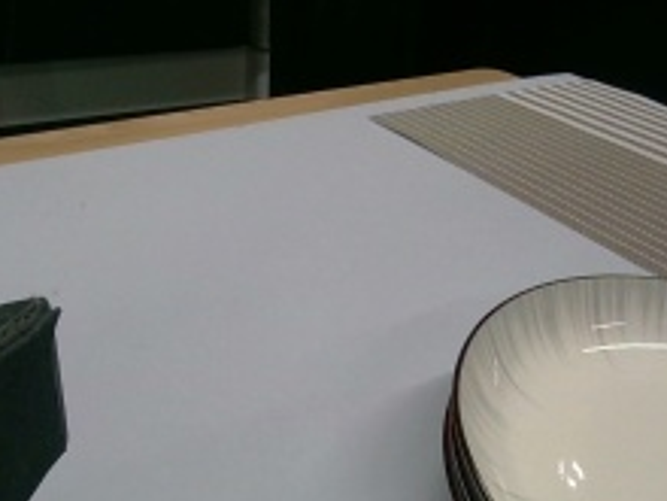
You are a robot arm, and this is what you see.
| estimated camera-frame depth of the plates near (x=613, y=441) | 0.24 m |
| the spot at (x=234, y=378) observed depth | 0.26 m |
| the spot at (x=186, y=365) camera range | 0.27 m |
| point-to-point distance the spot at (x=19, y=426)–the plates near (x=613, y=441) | 0.22 m |
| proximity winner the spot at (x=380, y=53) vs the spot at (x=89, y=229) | the spot at (x=89, y=229) |
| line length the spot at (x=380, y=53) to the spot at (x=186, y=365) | 1.57 m |
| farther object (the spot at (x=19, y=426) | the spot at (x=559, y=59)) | the spot at (x=559, y=59) |
